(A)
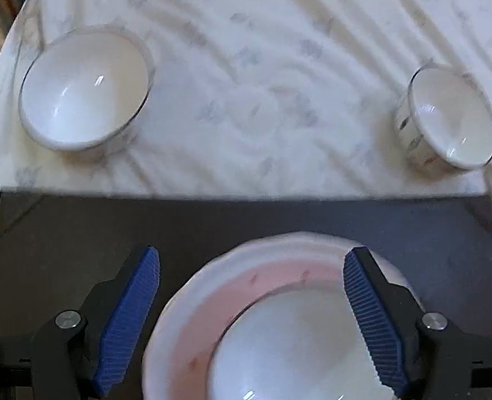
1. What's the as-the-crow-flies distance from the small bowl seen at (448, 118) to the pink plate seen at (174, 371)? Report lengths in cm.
35.1
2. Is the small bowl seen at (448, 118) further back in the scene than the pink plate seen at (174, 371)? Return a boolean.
True
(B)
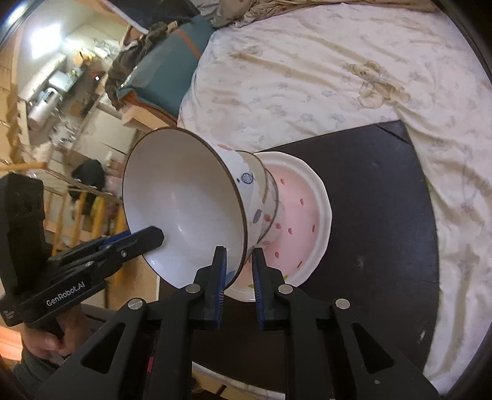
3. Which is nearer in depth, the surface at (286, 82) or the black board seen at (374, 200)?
black board seen at (374, 200)
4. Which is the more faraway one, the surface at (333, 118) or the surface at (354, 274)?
surface at (333, 118)
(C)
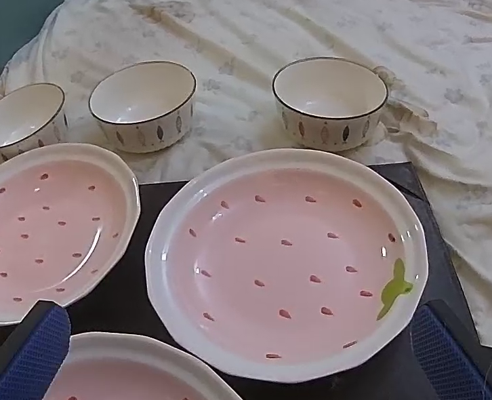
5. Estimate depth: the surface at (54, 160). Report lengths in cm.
37.0
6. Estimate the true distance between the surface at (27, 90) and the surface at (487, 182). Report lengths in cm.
48.8
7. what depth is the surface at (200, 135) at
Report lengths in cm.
42.3
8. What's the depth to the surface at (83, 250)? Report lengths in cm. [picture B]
13.1
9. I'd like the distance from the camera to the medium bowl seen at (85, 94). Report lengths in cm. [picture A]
27.5
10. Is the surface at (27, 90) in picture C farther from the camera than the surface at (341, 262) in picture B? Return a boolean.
True
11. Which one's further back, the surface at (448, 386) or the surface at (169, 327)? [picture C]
surface at (169, 327)
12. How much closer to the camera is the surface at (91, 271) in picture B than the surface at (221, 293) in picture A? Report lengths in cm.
13.7
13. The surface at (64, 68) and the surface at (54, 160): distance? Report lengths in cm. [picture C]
23.4
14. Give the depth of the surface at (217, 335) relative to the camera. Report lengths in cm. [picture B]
25.2
